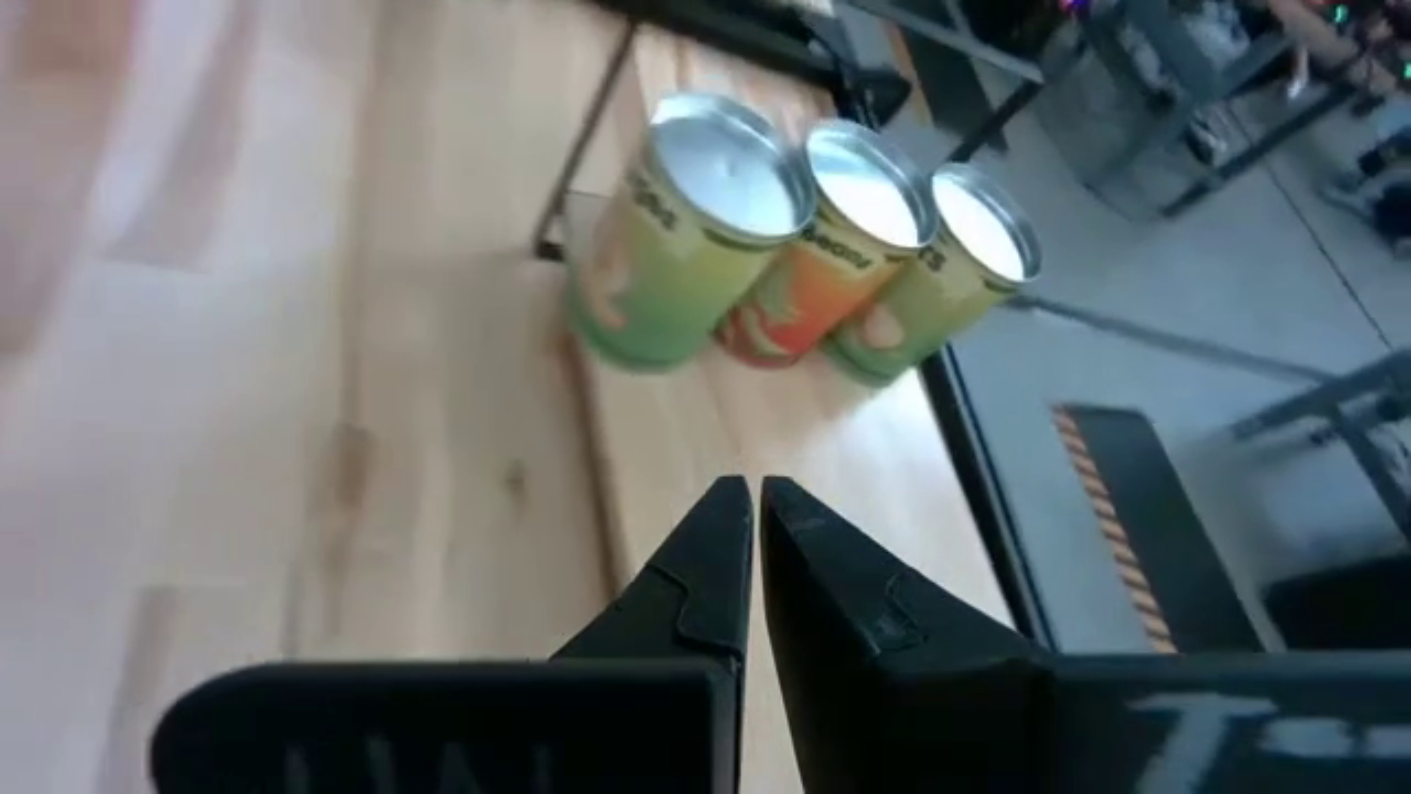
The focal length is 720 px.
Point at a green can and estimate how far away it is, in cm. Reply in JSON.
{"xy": [977, 265], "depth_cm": 30.8}
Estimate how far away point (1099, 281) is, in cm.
253.3
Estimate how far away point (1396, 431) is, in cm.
240.1
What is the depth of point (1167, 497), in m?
2.054
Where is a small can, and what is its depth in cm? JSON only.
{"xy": [717, 197], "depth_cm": 24.5}
